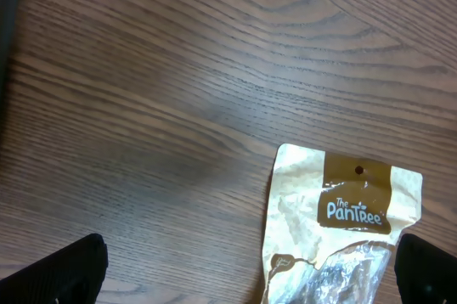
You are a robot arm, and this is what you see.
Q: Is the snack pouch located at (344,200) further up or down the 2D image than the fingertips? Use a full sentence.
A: In the 2D image, the snack pouch located at (344,200) appears further up.
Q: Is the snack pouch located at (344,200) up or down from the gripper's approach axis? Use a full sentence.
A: In the gripper frame, the vertical direction toward the snack pouch located at (344,200) is down.
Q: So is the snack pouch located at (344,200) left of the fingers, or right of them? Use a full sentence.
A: Compared with the jaws, the snack pouch located at (344,200) is off to the right.
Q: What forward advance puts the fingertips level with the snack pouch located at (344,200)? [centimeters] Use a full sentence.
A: In the gripper's forward direction, the gap from the tips to the snack pouch located at (344,200) measures 14.0 cm.
